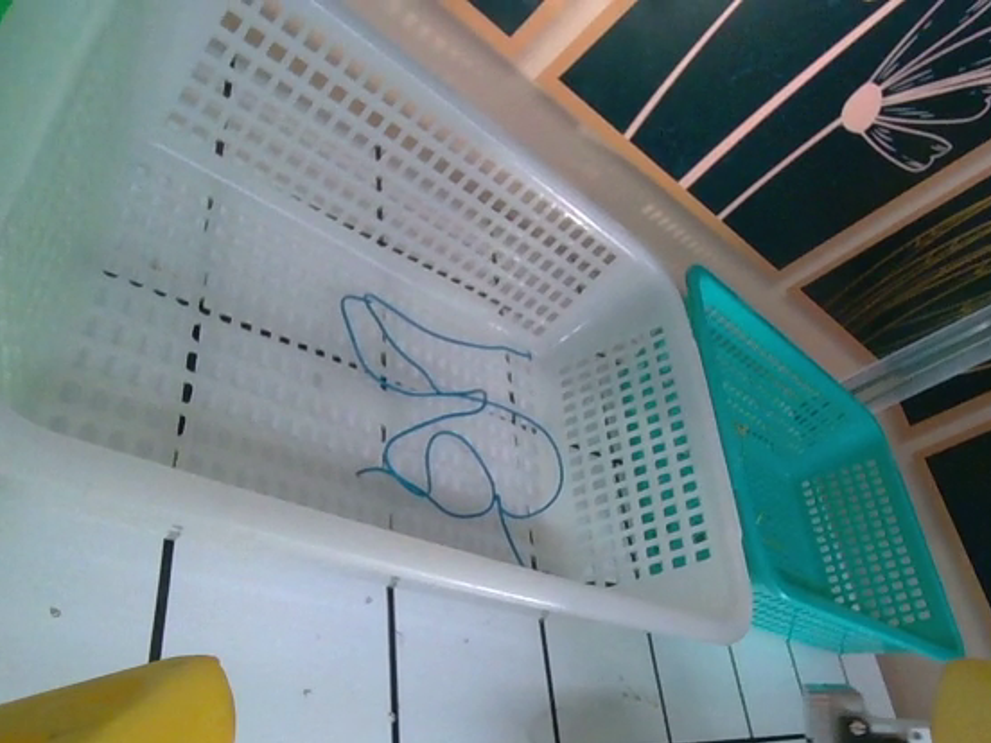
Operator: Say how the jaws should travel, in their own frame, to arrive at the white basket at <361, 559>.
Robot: left by 2.5 in; down by 2.1 in; forward by 4.0 in
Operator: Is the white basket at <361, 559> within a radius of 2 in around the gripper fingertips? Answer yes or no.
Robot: no
